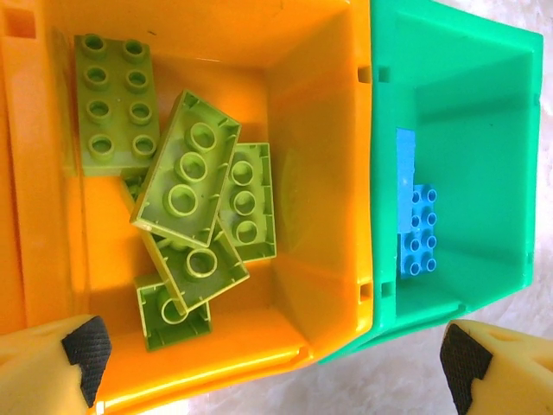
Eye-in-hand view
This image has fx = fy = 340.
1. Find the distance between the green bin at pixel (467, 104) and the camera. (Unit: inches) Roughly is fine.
8
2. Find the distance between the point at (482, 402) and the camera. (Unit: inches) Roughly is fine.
3
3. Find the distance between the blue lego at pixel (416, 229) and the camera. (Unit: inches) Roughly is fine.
9
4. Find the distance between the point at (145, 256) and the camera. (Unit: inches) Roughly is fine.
7
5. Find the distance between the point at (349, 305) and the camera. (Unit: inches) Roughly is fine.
6
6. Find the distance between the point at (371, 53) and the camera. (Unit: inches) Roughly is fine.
5
